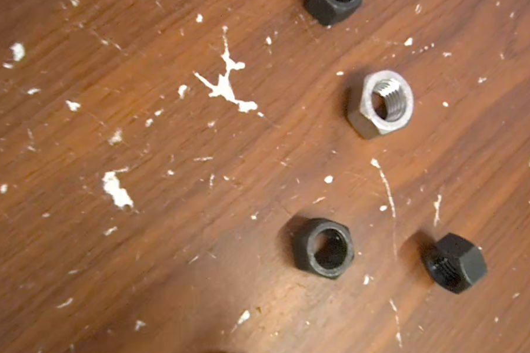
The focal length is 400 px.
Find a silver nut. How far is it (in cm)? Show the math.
Location: (382, 117)
Edge pixels: (347, 114), (412, 93)
Span in the image = sqrt((412 - 347)**2 + (114 - 93)**2) = 68 px
Physical span ~ 2.8 cm
Distance = focal length * physical span / span in the image = 400 * 2.8 / 68 = 16.5 cm
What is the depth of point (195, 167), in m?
0.152
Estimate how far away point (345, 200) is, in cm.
16.8
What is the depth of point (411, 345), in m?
0.174
